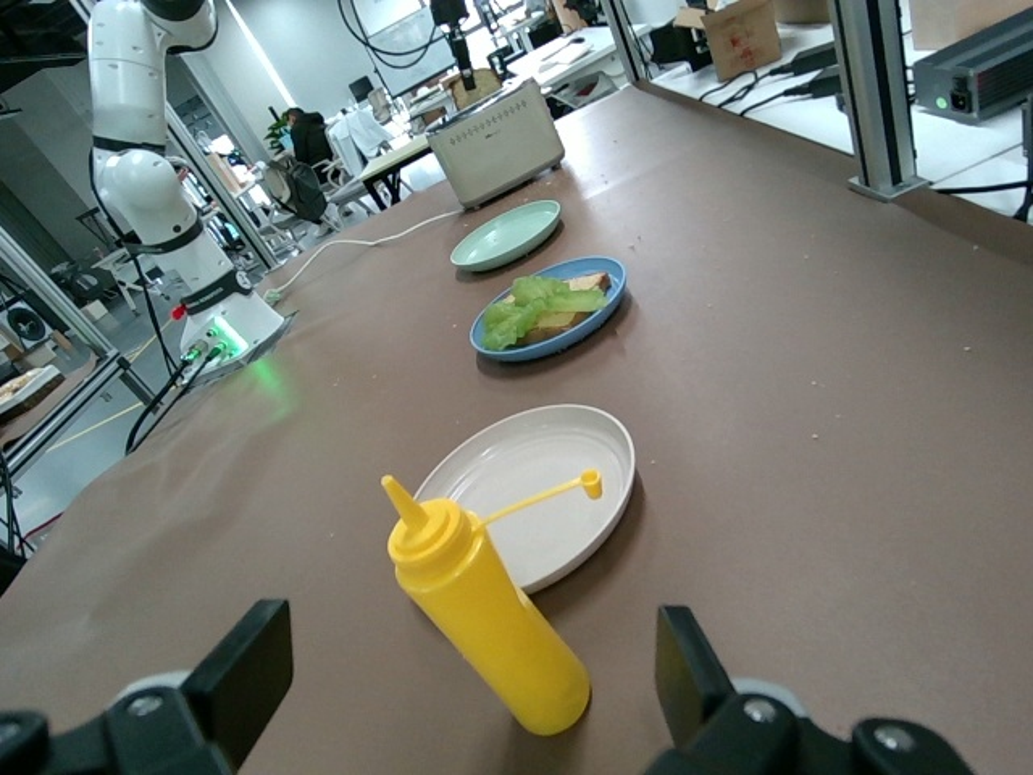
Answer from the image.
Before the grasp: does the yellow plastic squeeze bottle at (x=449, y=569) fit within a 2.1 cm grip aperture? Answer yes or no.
no
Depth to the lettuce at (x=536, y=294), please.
72.3 cm
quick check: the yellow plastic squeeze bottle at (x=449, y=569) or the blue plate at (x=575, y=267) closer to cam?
the yellow plastic squeeze bottle
